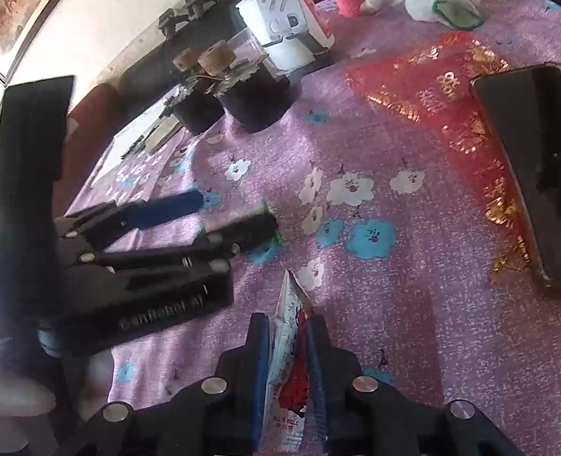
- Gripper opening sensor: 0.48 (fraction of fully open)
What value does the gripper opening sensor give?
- 0.48 of fully open
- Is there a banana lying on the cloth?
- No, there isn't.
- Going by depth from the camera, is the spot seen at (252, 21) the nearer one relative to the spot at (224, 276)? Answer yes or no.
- No
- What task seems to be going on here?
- The gripper seems to be picking up or putting down a small wrapped packet on the cloth.
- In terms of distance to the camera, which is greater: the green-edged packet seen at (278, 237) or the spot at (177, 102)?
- The spot at (177, 102)
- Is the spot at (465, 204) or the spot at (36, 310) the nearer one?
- The spot at (36, 310)
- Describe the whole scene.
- A black gripper is over a purple cloth printed with white and blue flowers, with a small red and silver packet by its fingers. A sheer red piece of fabric with gold patterns and a black phone-like device are on the right. Dark containers with cork-like tops and a white object are towards the back.
